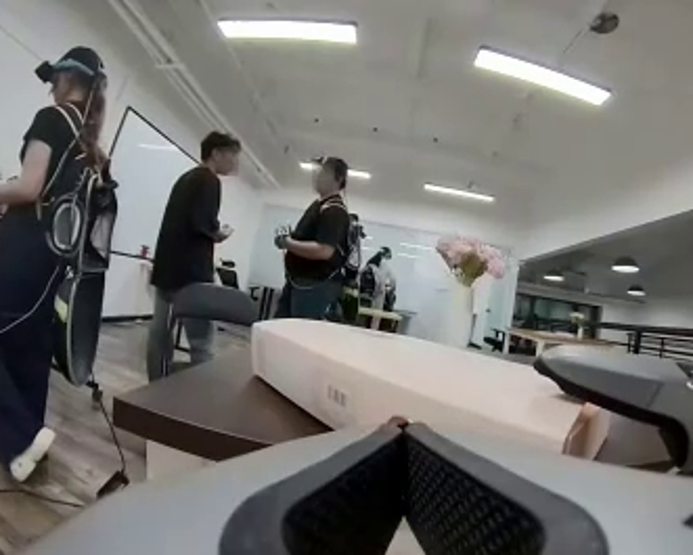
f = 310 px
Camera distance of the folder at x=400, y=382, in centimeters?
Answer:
approximately 19.8 cm
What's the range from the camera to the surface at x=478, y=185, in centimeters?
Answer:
approximately 587.1 cm
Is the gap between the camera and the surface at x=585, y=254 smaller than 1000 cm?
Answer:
yes
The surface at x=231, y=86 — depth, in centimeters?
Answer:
approximately 436.5 cm
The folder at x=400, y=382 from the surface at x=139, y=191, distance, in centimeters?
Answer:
approximately 258.2 cm
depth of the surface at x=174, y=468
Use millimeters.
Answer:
approximately 238 mm
